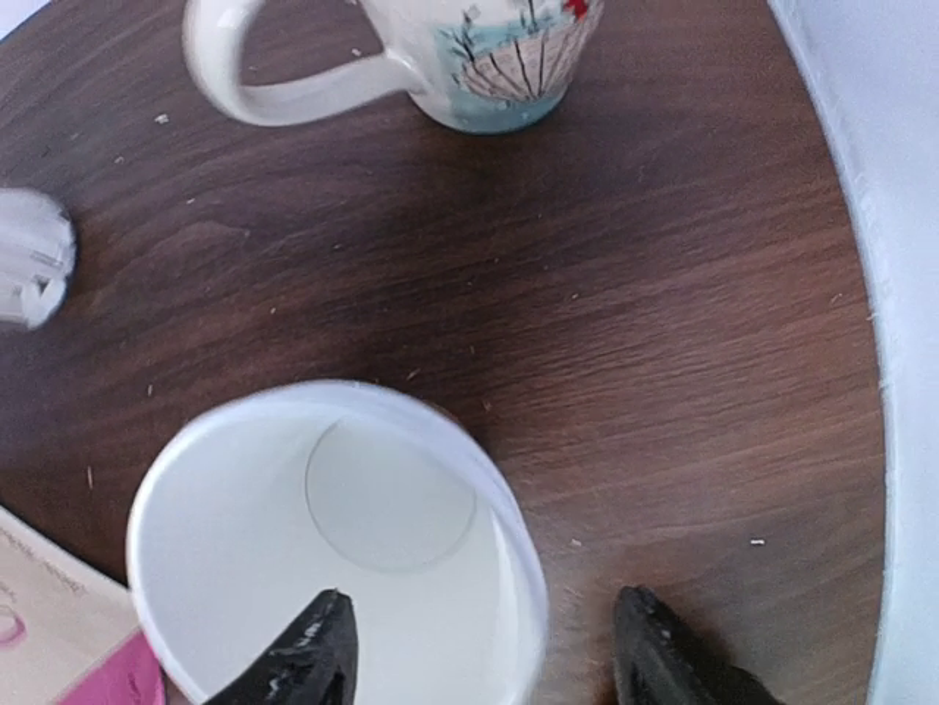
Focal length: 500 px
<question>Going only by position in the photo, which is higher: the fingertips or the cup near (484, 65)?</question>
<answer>the cup near (484, 65)</answer>
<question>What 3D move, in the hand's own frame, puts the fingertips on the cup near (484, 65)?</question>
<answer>right by 0.1 centimeters, up by 11.2 centimeters, forward by 9.1 centimeters</answer>
